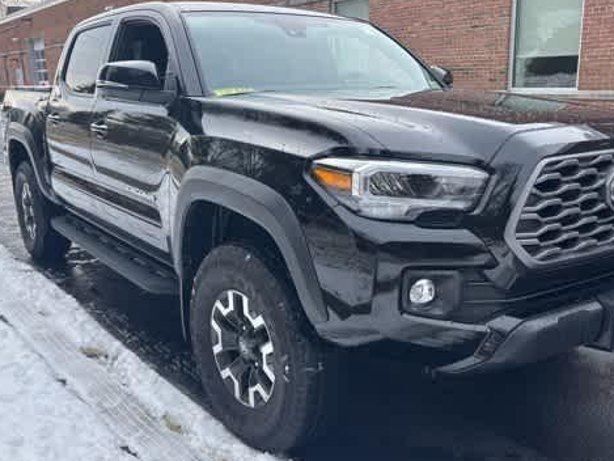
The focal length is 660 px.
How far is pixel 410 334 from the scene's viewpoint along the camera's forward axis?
86.6 inches

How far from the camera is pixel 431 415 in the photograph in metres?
3.15

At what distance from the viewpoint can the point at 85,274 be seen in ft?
17.8

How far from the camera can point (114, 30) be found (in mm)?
4140

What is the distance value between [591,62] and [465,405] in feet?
29.7

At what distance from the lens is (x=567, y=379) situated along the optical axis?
3.49 metres

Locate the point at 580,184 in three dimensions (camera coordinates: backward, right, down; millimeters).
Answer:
(-2360, 978, -166)

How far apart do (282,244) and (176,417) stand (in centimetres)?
117

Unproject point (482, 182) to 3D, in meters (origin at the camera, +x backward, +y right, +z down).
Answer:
(-2.21, 0.59, -0.16)

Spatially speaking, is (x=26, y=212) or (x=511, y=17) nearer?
(x=26, y=212)

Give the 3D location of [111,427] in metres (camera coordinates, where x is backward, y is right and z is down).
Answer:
(-2.95, -0.87, 0.88)

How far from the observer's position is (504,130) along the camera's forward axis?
2315mm

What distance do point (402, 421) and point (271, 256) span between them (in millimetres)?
1093

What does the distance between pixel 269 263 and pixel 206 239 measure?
66 cm

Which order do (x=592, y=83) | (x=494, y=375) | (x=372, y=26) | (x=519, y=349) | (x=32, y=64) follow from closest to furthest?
(x=519, y=349) → (x=494, y=375) → (x=372, y=26) → (x=592, y=83) → (x=32, y=64)

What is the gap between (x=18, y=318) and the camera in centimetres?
425

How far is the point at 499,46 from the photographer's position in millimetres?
11873

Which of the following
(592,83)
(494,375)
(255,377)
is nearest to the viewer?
(255,377)

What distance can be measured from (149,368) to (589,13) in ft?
31.7

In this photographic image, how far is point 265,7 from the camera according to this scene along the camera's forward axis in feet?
13.8

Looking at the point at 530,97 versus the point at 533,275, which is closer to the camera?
the point at 533,275

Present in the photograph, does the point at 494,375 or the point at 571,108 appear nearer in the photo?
the point at 571,108

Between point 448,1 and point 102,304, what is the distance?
10263 millimetres
